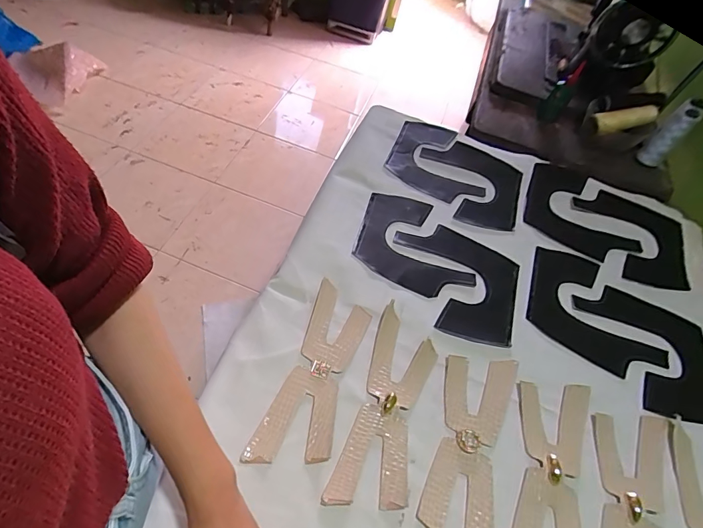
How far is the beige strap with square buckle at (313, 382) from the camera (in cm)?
48.0
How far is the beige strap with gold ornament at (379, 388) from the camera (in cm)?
46.6
